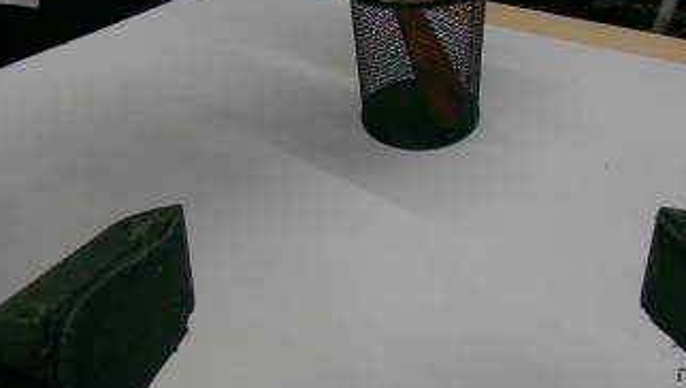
> the point at (175, 101) further than 900 mm from cam
(yes/no)
no
> Report the point-to-point distance between the point at (109, 152) and the point at (446, 37).
245 mm
> How far into the scene is the point at (569, 273), counting from the camera?
215 mm
